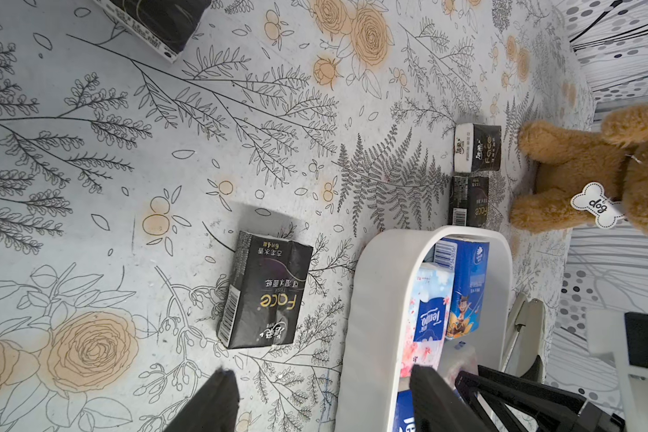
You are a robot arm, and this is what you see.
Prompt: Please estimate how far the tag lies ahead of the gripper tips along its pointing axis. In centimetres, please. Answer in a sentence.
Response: Only counting the approach direction, the tag is forward of the fingertip plane by 26.8 centimetres.

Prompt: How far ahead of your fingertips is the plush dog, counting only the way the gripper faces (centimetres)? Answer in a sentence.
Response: Along the gripper's pointing direction, the plush dog lies ahead of the fingertips by 25.0 centimetres.

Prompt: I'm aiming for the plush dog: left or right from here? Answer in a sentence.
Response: In this image, the plush dog sits on the gripper's right.

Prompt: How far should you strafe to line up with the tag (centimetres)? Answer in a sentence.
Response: Measured sideways from the fingers, the position of the tag is 34.2 centimetres right.

